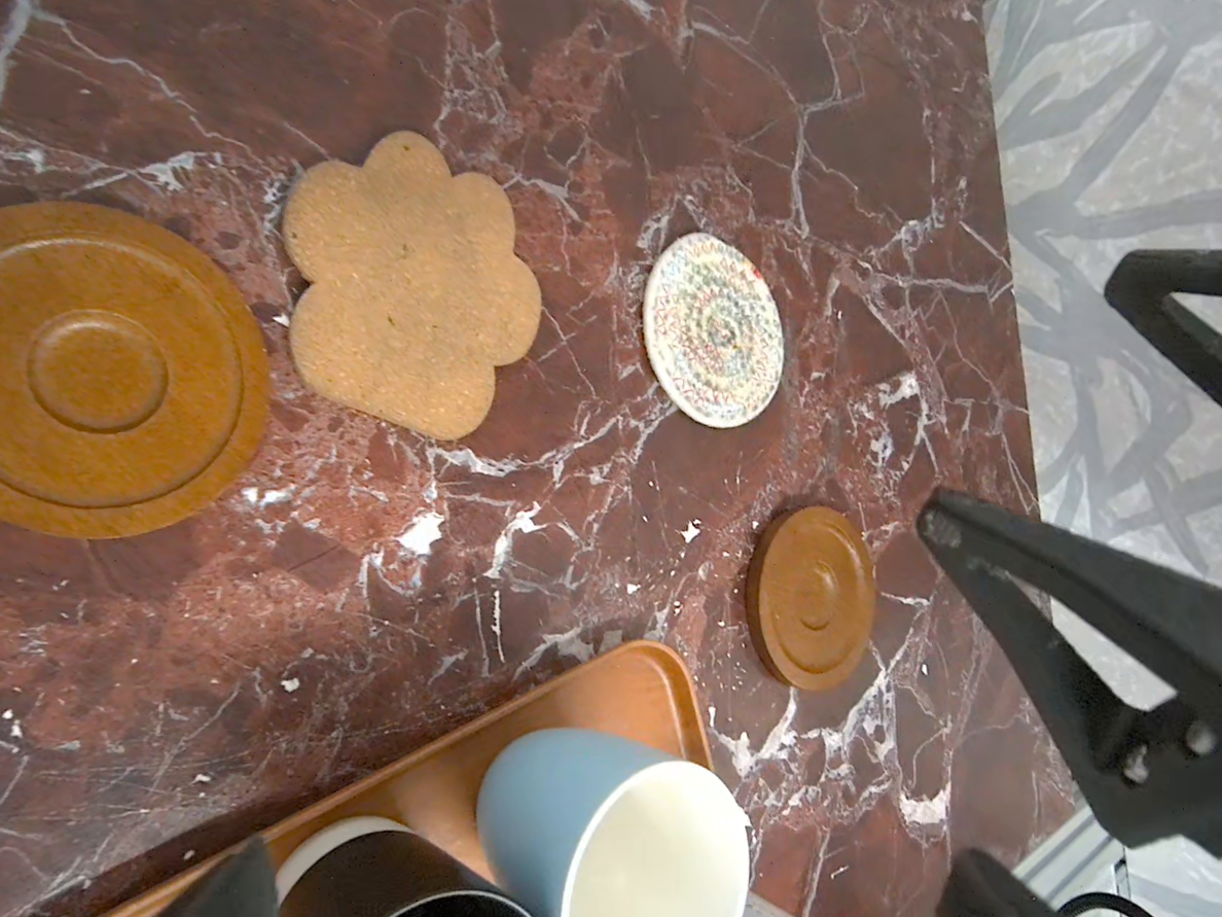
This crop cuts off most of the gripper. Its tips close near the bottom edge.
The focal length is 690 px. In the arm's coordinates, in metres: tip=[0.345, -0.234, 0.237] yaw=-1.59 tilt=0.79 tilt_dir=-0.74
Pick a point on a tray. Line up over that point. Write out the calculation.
Tray: pixel (633, 697)
Going straight down, the gripper lands at: (290, 680)
Error right in the picture ≈ 0.167 m
Error up in the picture ≈ -0.023 m
Picture right, in the arm's axes = (cos(yaw), sin(yaw)) = (cos(-1.59), sin(-1.59)) = (-0.019, -1.000)
Picture up, in the arm's axes = (-sin(yaw), cos(yaw)) = (1.000, -0.019)
Move = error right × picture right + error up × picture up = 0.167 × (-0.019, -1.000) + (-0.023) × (1.000, -0.019) = (-0.026, -0.167) m
Target = tip + move = (0.345, -0.234) + (-0.026, -0.167) = (0.319, -0.401) m
Length of the move = √((-0.026)² + (-0.167)²) = 0.169 m
Lined up before moving (within 0.02 m)? 0.169 ≥ 0.02, so no
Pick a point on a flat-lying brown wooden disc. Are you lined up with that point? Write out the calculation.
Flat-lying brown wooden disc: pixel (70, 337)
Going straight down, the gripper lands at: (290, 680)
Error right in the picture ≈ -0.076 m
Error up in the picture ≈ 0.118 m
Picture right, in the arm's axes = (cos(yaw), sin(yaw)) = (cos(-1.59), sin(-1.59)) = (-0.019, -1.000)
Picture up, in the arm's axes = (-sin(yaw), cos(yaw)) = (1.000, -0.019)
Move = error right × picture right + error up × picture up = -0.076 × (-0.019, -1.000) + 0.118 × (1.000, -0.019) = (0.119, 0.074) m
Target = tip + move = (0.345, -0.234) + (0.119, 0.074) = (0.464, -0.160) m
Length of the move = √(0.119² + 0.074²) = 0.140 m
Lined up (within 0.02 m)? 0.140 ≥ 0.02, so no
